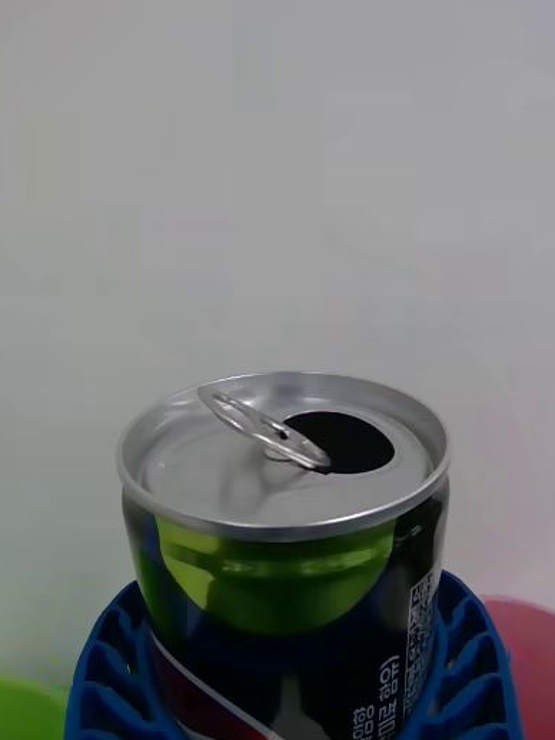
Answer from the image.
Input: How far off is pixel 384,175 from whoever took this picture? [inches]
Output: 10.9
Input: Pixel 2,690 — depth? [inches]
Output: 9.3
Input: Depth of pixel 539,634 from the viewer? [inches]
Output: 15.1
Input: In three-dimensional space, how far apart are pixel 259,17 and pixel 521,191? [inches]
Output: 6.5
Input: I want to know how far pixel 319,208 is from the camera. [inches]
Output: 10.6
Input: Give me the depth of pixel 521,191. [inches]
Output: 12.2
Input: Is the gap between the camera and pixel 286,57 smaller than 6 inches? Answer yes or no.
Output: no
